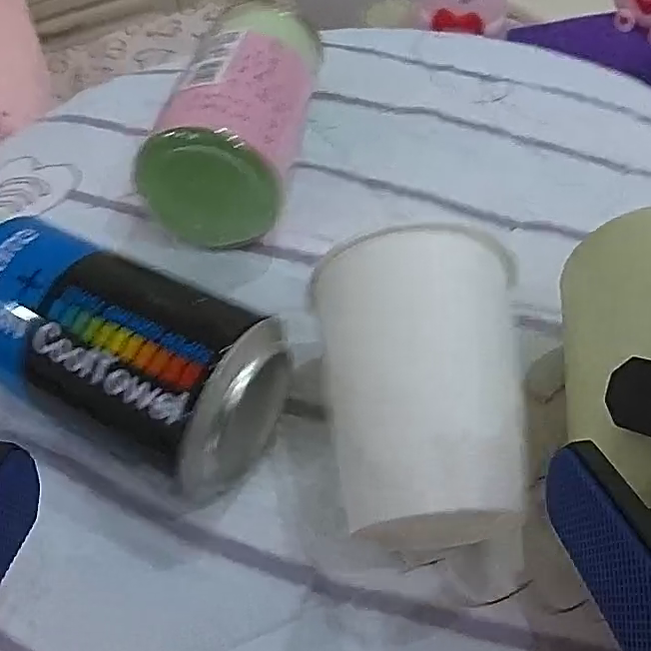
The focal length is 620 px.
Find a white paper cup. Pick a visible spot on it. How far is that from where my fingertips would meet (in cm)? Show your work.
Where the fingertips would meet: pixel (286, 429), depth ≈ 13.1 cm
White paper cup: pixel (414, 309), depth ≈ 17.4 cm
Forward = object depth - fingertip depth = 17.4 - 13.1 = 4.3 cm
Right of the fingertips ≈ 3.6 cm
Down from the fingertips ≈ -2.3 cm
Total distance = √(forward² + right² + down²) = √(4.3² + 3.6² + (-2.3)²) = 6.1 cm
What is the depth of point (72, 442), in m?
0.211
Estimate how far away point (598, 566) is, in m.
0.082
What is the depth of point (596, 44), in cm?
68.5
